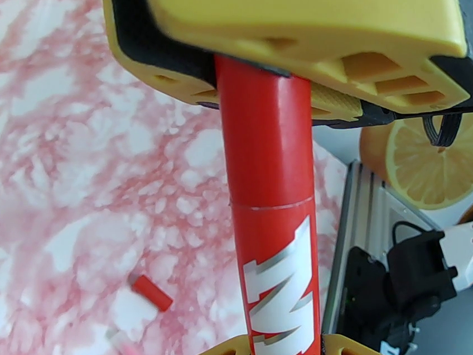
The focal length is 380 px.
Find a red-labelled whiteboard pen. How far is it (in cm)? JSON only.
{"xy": [266, 116], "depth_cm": 5.4}
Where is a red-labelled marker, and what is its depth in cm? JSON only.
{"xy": [142, 285], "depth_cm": 30.7}
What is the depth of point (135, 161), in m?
0.395
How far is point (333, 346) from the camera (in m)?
0.082
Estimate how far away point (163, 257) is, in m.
0.349
